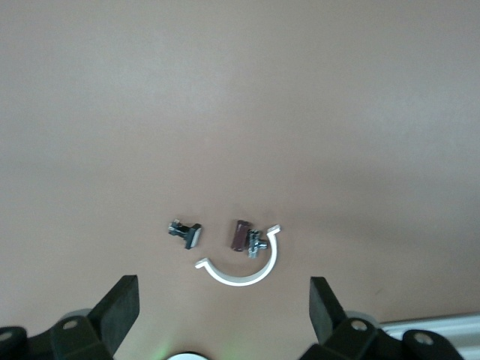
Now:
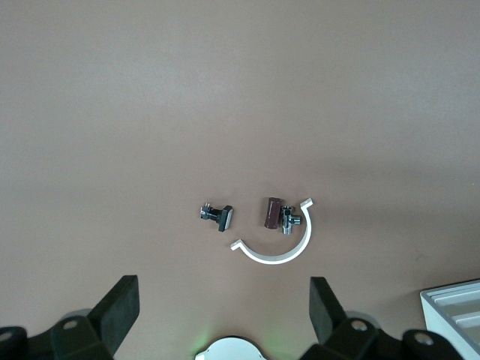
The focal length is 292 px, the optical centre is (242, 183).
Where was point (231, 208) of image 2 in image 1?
[200, 226]
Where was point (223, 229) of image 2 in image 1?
[189, 247]
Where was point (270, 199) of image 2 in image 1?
[238, 222]
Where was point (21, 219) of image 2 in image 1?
out of view
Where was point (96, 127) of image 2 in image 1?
[71, 134]
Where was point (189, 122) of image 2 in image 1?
[165, 138]
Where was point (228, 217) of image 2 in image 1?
[195, 236]
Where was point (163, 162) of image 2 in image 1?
[136, 175]
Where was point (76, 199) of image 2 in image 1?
[45, 202]
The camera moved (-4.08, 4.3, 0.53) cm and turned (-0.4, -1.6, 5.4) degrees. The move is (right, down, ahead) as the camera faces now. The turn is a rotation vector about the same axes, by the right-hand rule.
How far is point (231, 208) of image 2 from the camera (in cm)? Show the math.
Match in image 1: (200, 226)
Lens distortion: small
With the camera's turn undone = (200, 226) rotated by (0.4, 1.6, -5.4) degrees = (212, 227)
Disparity in x = 212 - 231 = -19 px
Pixels from centre = 212 - 242 = -30 px
Depth = (focal length × move right - pixels from centre × move ahead) / disparity = (292 × (-4.08) - (-30) × 0.53) / (-19) = (-1191.36 - (-15.9)) / (-19) = -1175.46 / (-19) = 61.9 cm
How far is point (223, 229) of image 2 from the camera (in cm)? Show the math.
Match in image 1: (189, 247)
Lens distortion: small
With the camera's turn undone = (189, 247) rotated by (0.4, 1.6, -5.4) degrees = (204, 249)
Disparity in y = 249 - 229 = 20 px
Pixels from centre = 249 - 183 = 66 px
Depth = (focal length × move down - pixels from centre × move ahead) / disparity = (292 × 4.3 - 66 × 0.53) / 20 = (1255.6 - 34.98) / 20 = 1220.62 / 20 = 61.0 cm
